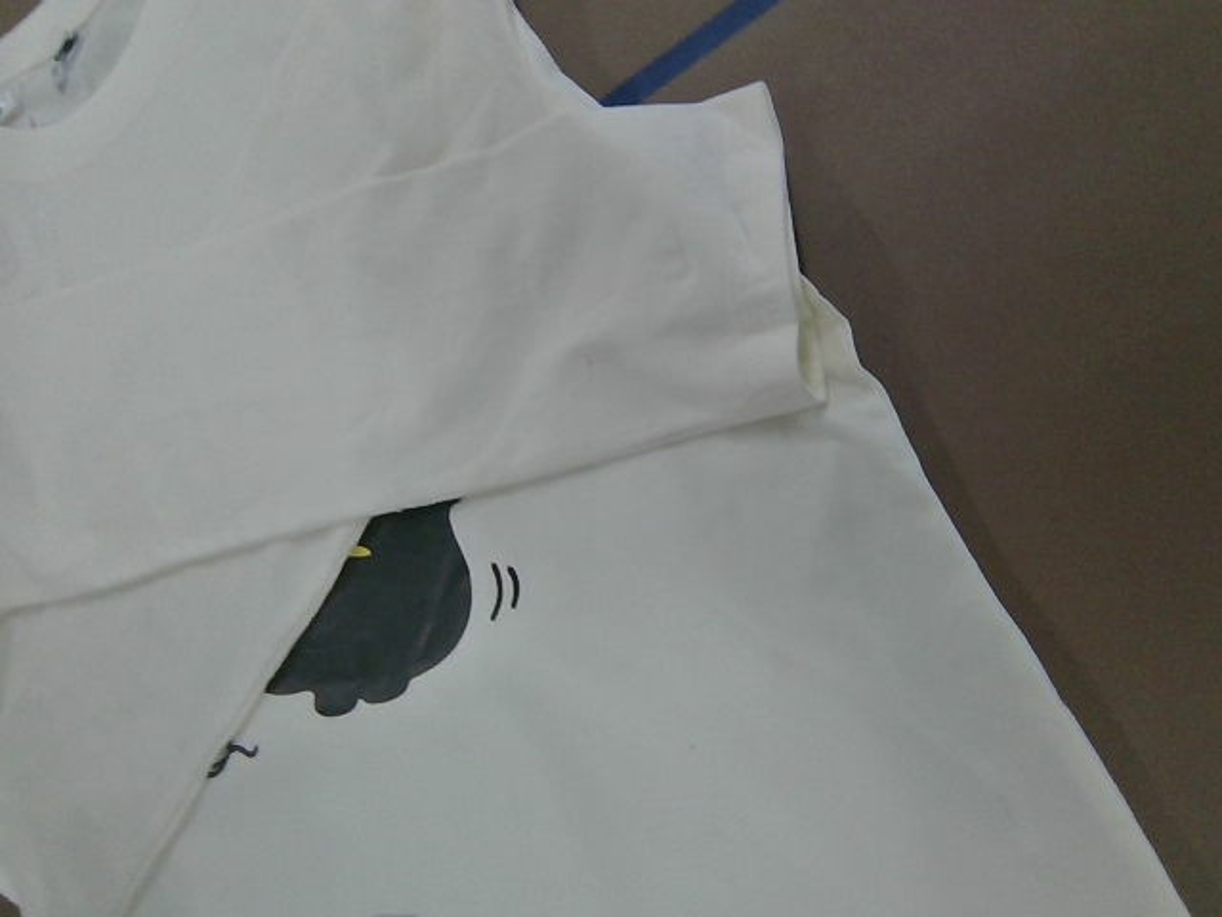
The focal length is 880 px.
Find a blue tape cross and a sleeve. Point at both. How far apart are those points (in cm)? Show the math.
Blue tape cross: at (680, 56), depth ≈ 30.9 cm
Sleeve: at (562, 297), depth ≈ 32.5 cm
Gap across the image ≈ 9.2 cm
Depth gap = 32.5 - 30.9 = 1.6 cm
Distance = √(gap across the image² + depth gap²) = √(9.2² + 1.6²) = 9.3 cm
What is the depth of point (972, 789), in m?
0.27
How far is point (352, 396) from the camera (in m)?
0.36
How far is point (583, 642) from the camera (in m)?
0.32
